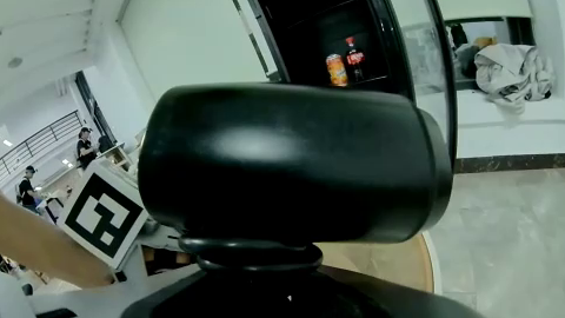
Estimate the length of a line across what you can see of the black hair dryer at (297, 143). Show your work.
Physical size ≈ 6.4 cm
Opposite edges: (289, 240), (303, 86)
Size in the image = √((303 − 289)² + (240 − 86)²) = 155 px
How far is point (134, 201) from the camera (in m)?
0.12
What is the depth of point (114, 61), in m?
1.85
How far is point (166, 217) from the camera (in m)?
0.07
